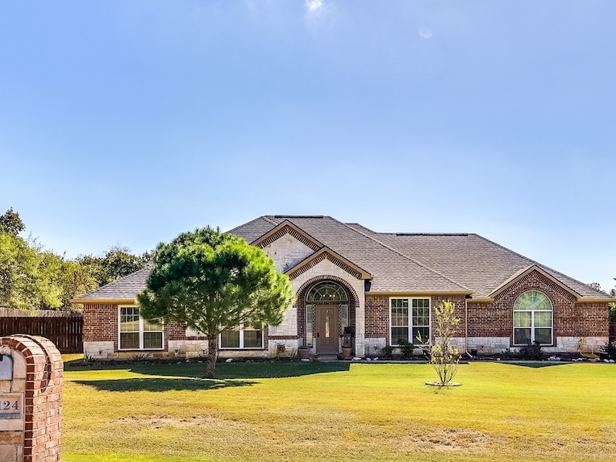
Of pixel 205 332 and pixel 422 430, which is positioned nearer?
pixel 422 430

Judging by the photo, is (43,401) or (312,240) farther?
(312,240)

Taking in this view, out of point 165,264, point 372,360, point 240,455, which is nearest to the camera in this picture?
point 240,455

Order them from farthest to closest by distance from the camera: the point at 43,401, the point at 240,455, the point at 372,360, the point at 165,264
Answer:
the point at 372,360 > the point at 165,264 > the point at 240,455 > the point at 43,401

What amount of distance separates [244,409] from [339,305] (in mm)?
14339

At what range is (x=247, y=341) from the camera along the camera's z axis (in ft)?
89.4

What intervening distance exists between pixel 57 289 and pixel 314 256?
100 ft

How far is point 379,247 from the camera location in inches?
1282

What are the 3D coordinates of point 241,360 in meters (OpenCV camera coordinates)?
(-2.89, 5.69, 26.20)

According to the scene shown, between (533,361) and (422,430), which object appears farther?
(533,361)

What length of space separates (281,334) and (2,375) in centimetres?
1941

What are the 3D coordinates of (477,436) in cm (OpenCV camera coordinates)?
(348, 422, 1193)

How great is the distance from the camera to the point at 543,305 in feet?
93.8

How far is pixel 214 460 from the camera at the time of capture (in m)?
10.5

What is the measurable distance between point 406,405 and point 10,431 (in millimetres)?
9220

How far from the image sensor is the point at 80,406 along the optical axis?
45.5 ft

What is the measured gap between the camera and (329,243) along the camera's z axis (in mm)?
31616

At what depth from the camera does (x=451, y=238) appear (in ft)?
118

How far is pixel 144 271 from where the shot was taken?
96.0 feet

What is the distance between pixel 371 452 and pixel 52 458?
5492 millimetres

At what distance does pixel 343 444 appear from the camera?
1139cm

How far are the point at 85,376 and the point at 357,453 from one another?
12479mm

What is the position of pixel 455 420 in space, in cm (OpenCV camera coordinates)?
(329, 422, 1297)
